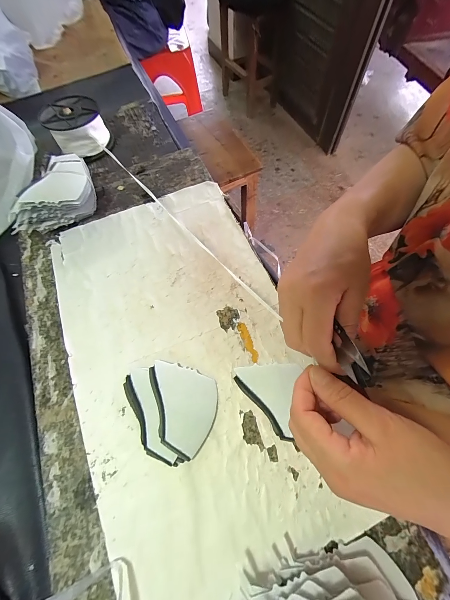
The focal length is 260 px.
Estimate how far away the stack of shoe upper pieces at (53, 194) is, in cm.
36.5
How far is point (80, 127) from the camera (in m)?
0.408
